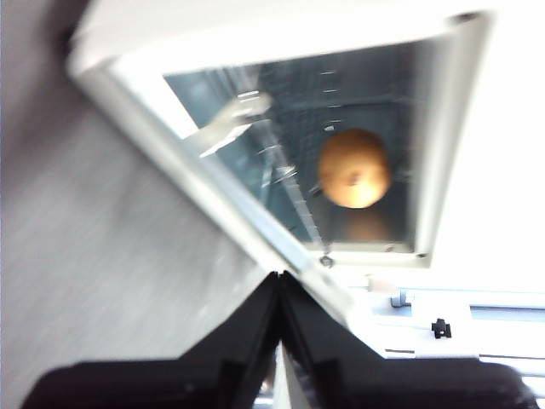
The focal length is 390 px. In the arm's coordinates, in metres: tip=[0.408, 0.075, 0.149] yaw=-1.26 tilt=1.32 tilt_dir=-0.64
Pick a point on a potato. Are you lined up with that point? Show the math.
Potato: at (355, 168)
Going straight down, the gripper lands: left of the image
Error right in the image ≈ 0.171 m
Error up in the image ≈ 0.100 m
Image right, in the arm's axes = (cos(yaw), sin(yaw)) = (cos(-1.26), sin(-1.26)) = (0.306, -0.952)
Image up, in the arm's axes = (-sin(yaw), cos(yaw)) = (0.952, 0.306)
Move = error right · image right + error up · image up = 0.171 · (0.306, -0.952) + 0.100 · (0.952, 0.306) = (0.148, -0.132) m
Target = tip + move = (0.408, 0.075) + (0.148, -0.132) = (0.556, -0.057) m
Length of the move = √(0.148² + (-0.132)²) = 0.198 m
Lined up (within 0.02 m)? 0.198 ≥ 0.02, so no
